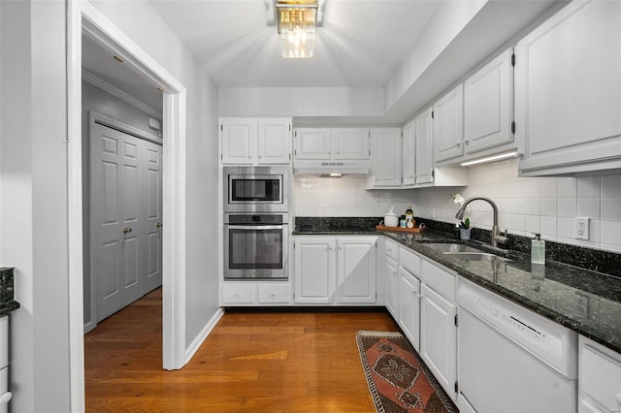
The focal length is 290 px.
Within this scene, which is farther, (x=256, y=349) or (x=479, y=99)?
(x=256, y=349)

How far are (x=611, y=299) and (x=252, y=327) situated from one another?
266 cm

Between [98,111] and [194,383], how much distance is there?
274 centimetres

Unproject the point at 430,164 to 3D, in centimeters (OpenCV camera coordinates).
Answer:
(113, -40, 275)

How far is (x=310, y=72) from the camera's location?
283cm

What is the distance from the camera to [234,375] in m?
2.14

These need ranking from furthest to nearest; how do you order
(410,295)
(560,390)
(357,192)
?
(357,192), (410,295), (560,390)

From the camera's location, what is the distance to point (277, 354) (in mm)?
2410

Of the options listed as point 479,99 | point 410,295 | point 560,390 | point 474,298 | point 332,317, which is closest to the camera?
point 560,390

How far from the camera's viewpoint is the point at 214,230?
10.1 ft

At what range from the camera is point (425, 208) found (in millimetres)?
3568

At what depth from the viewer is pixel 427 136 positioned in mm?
2822

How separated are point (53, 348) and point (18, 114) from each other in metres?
0.88

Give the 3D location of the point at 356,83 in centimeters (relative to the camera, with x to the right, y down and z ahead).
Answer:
(49, -131, 312)

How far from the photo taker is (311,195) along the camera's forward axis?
383 centimetres

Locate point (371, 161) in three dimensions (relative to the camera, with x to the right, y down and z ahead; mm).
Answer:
(731, -544, 3531)

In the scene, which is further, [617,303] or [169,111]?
[169,111]

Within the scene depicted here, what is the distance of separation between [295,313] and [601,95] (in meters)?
3.01

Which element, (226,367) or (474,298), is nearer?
(474,298)

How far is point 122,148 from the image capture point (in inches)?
133

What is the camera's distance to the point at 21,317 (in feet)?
3.41

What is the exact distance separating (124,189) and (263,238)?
1.77m

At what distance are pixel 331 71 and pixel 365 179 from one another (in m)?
1.49
